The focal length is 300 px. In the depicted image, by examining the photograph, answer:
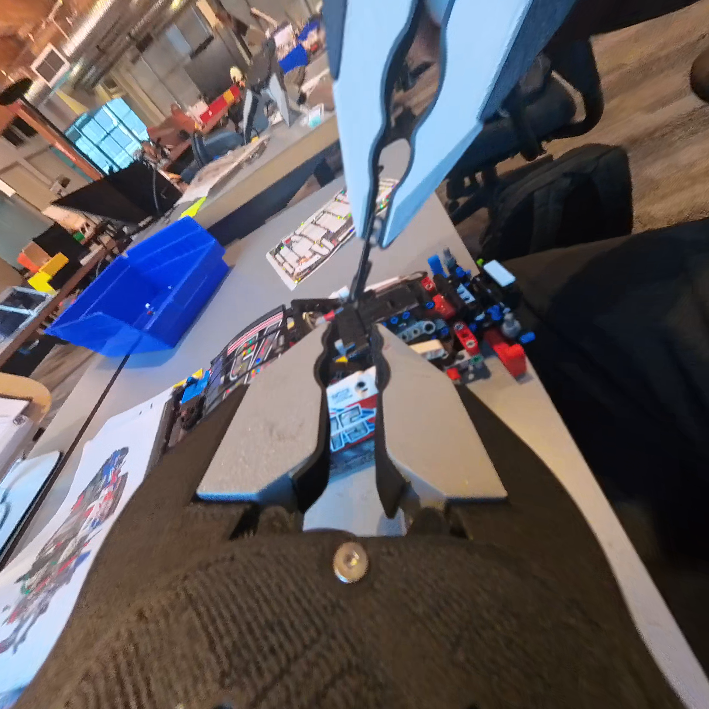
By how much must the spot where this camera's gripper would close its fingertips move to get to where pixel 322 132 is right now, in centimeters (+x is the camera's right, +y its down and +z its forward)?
(-5.3, -34.9, 33.5)

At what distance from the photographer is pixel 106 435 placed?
39.2 cm

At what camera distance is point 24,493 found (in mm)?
420

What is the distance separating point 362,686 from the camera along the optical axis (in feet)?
0.125

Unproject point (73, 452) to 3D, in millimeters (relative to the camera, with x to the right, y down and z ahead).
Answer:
(-402, 140, 426)

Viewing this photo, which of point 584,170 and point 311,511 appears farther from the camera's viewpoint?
point 584,170

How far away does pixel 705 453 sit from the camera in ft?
0.702

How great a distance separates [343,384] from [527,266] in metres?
0.310

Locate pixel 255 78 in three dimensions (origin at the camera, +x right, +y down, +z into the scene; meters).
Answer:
(-0.208, -0.581, 0.625)

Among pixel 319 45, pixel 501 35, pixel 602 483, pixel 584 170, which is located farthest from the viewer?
pixel 319 45

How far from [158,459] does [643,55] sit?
8.202 ft

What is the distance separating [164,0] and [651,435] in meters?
8.149

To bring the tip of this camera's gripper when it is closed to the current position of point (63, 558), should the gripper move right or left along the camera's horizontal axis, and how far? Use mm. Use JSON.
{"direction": "left", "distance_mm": 244}

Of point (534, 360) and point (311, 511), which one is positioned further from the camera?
point (534, 360)

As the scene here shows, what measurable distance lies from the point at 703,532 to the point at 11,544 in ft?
2.311

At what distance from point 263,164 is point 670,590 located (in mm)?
703

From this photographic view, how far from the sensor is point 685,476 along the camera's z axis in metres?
0.240

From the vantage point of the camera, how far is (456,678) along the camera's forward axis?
1.53 inches

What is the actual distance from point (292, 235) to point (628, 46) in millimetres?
2333

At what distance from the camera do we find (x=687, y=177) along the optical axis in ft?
3.169

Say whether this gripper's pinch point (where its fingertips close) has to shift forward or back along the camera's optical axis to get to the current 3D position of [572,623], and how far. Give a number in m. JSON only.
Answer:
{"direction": "back", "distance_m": 0.109}

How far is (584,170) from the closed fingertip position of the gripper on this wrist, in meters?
0.733

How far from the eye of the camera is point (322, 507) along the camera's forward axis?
0.190 meters

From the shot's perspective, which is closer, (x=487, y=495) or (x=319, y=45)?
(x=487, y=495)

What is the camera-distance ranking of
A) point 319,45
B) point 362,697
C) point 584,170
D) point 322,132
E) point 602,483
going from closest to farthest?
point 362,697, point 602,483, point 322,132, point 584,170, point 319,45

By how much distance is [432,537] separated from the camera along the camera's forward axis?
0.175 feet

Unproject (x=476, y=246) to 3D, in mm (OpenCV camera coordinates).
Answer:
(501, -441, 1218)
